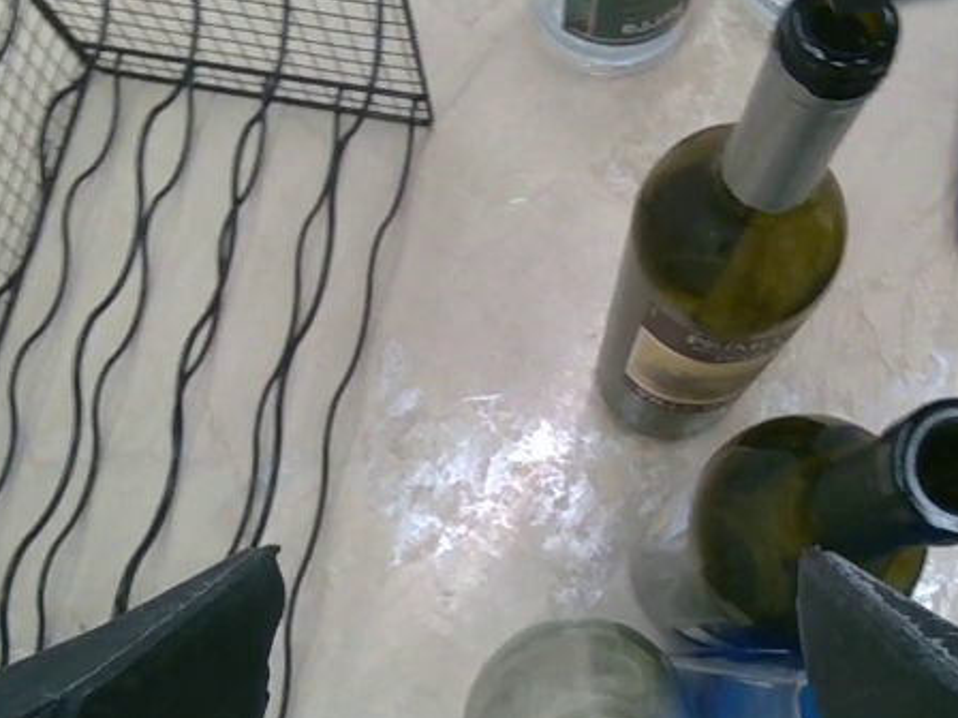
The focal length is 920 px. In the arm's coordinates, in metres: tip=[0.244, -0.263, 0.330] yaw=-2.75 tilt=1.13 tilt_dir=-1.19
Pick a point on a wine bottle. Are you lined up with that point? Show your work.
Wine bottle: pixel (941, 469)
Spot straight below the gripper: (546, 645)
Gap right in the picture ≈ 0.083 m
Gap up in the picture ≈ 0.025 m
Picture right, in the arm's axes = (cos(yaw), sin(yaw)) = (cos(-2.75), sin(-2.75)) = (-0.924, -0.382)
Picture up, in the arm's axes = (-sin(yaw), cos(yaw)) = (0.382, -0.924)
Move = gap right * picture right + gap up * picture up = 0.083 * (-0.924, -0.382) + 0.025 * (0.382, -0.924) = (-0.067, -0.055) m
Goal = tip + move = (0.244, -0.263) + (-0.067, -0.055) = (0.177, -0.318) m
Length of the move = sqrt((-0.067)^2 + (-0.055)^2) = 0.087 m
Lined up (within 0.02 m)? 0.087 >= 0.02, so no
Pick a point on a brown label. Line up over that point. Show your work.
Brown label: pixel (689, 372)
Spot straight below the gripper: (546, 645)
Gap right in the picture ≈ 0.053 m
Gap up in the picture ≈ 0.098 m
Picture right, in the arm's axes = (cos(yaw), sin(yaw)) = (cos(-2.75), sin(-2.75)) = (-0.924, -0.382)
Picture up, in the arm's axes = (-sin(yaw), cos(yaw)) = (0.382, -0.924)
Move = gap right * picture right + gap up * picture up = 0.053 * (-0.924, -0.382) + 0.098 * (0.382, -0.924) = (-0.012, -0.111) m
Goal = tip + move = (0.244, -0.263) + (-0.012, -0.111) = (0.232, -0.374) m
Length of the move = sqrt((-0.012)^2 + (-0.111)^2) = 0.112 m
Lined up before moving (within 0.02 m)? 0.112 >= 0.02, so no
